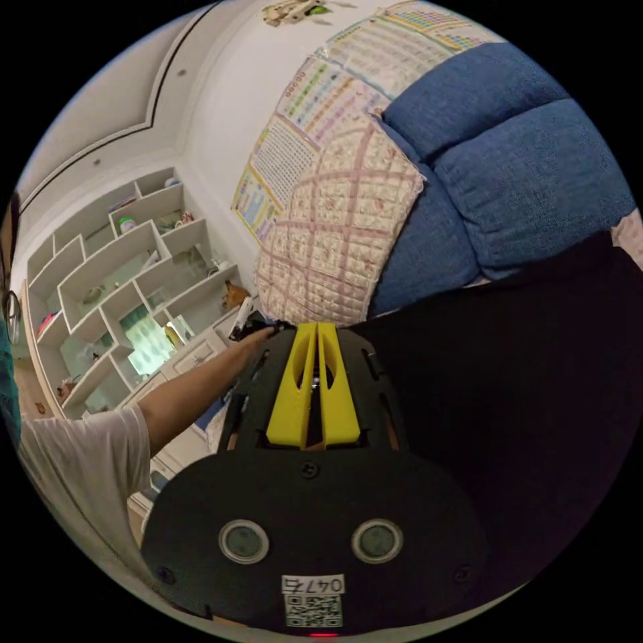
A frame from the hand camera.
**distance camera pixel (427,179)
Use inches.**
I'd estimate 14 inches.

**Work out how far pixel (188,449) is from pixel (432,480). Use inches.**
About 70 inches, straight-line.

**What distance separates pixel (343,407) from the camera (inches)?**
About 3 inches.

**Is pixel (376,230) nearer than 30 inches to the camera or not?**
yes

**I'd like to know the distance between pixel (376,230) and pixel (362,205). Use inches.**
3 inches

